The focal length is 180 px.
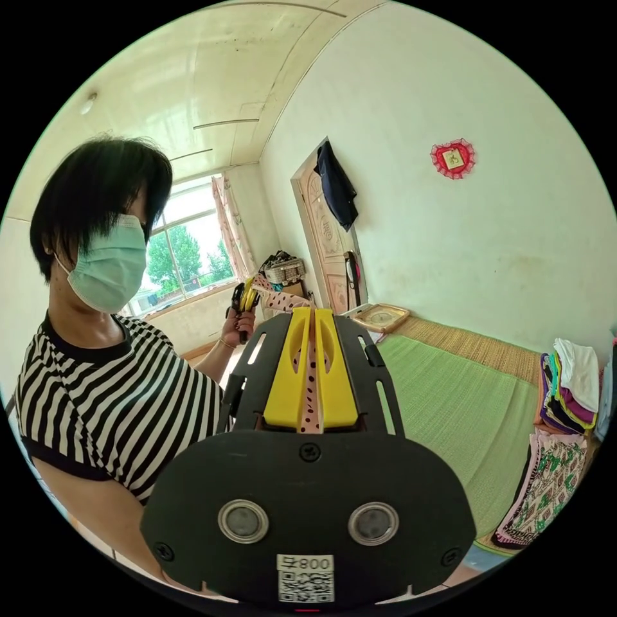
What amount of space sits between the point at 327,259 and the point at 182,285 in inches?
113.78

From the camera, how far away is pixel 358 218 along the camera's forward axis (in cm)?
145.6

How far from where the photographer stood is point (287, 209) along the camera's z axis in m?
2.578

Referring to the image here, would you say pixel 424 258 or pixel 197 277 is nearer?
pixel 424 258

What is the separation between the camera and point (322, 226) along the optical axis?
2.060 m

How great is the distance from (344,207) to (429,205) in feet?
2.425

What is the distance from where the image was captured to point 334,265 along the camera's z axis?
2.196 m

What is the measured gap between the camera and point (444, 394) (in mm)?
636

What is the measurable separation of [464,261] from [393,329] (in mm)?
677

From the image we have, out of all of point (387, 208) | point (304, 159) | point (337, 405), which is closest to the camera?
point (337, 405)

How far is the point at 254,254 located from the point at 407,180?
9.440ft

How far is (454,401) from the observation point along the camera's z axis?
22.77 inches

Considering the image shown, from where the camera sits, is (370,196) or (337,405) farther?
(370,196)

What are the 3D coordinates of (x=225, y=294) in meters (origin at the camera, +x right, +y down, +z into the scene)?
(-1.673, -0.361, 3.227)

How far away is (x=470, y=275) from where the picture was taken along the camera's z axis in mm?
818

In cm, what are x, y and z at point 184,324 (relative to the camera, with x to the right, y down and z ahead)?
(-252.1, 22.7, 302.2)

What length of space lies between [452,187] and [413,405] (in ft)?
3.870

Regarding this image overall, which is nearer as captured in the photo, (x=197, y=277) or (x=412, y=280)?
(x=412, y=280)

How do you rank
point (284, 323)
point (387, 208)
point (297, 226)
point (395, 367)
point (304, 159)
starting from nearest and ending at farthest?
point (284, 323)
point (395, 367)
point (387, 208)
point (304, 159)
point (297, 226)

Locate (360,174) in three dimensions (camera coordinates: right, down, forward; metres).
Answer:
(0.402, -1.149, 1.201)

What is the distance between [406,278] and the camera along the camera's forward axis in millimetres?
1277

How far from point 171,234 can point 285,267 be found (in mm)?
2560

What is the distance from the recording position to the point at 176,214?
2708 millimetres
